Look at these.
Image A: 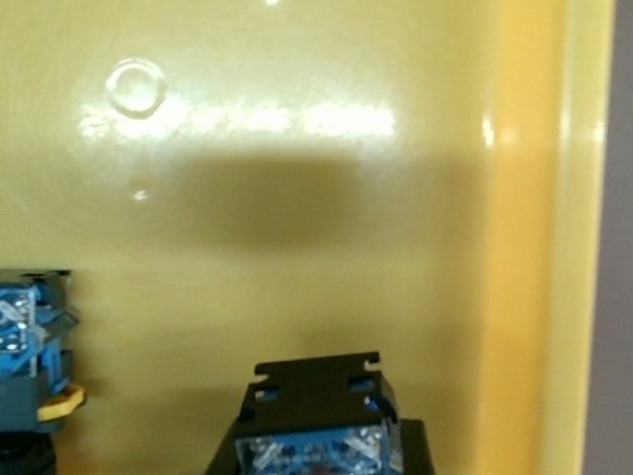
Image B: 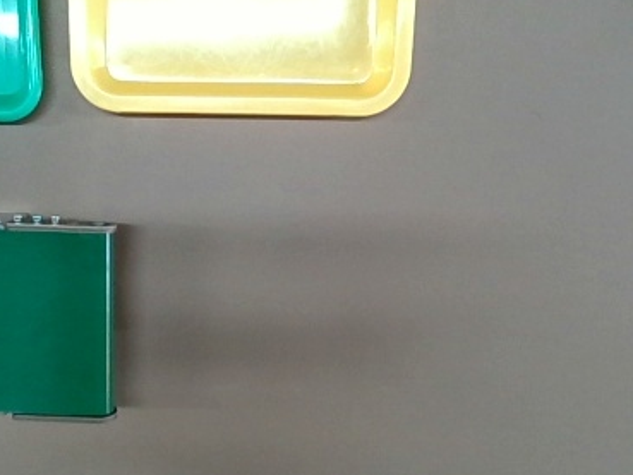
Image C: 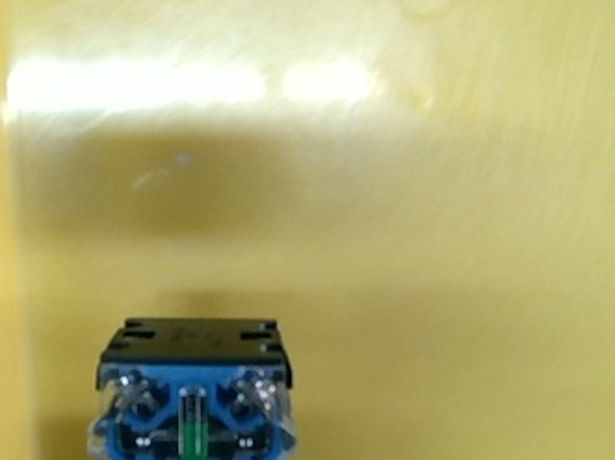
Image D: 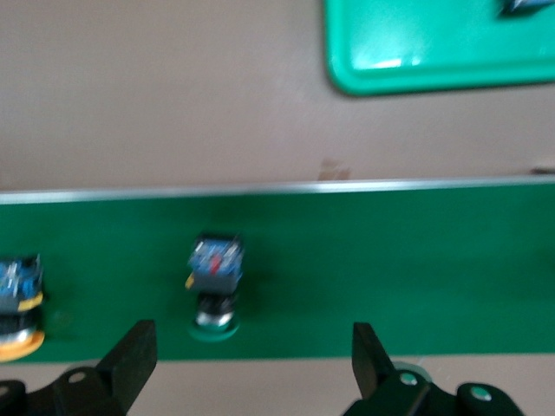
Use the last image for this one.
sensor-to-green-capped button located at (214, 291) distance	26 cm
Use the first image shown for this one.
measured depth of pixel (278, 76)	17 cm
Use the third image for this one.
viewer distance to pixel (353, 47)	19 cm
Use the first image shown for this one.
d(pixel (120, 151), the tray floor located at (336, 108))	7 cm
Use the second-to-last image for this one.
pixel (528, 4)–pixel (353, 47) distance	5 cm
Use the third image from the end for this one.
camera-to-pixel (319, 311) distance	59 cm
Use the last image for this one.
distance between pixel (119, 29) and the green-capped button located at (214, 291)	25 cm
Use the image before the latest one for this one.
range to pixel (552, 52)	20 cm
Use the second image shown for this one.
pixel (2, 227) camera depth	48 cm
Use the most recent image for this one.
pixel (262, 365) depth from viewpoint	37 cm
